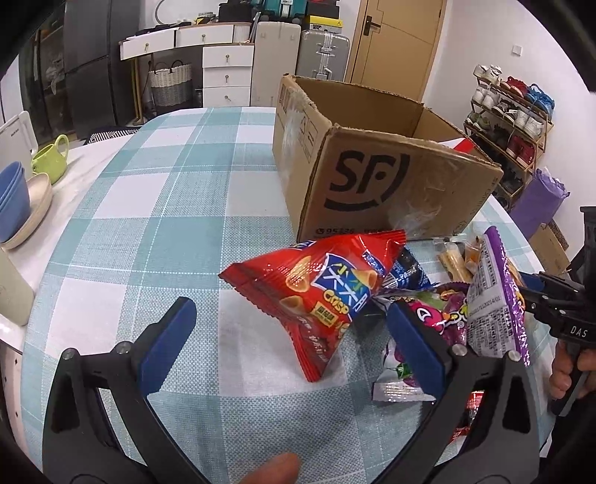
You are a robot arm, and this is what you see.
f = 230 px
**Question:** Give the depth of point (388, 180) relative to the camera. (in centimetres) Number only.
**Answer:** 16.9

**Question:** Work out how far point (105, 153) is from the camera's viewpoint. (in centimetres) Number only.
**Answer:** 50.1

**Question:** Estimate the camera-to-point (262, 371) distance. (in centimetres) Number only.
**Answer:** 13.9

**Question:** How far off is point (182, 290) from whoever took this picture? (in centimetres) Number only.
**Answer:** 17.3

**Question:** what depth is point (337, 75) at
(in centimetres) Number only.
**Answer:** 146.3

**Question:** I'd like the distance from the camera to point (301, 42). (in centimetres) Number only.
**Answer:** 128.2

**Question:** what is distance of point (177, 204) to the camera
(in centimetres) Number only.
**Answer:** 24.2

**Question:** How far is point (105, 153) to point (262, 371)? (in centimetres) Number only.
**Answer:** 74.2

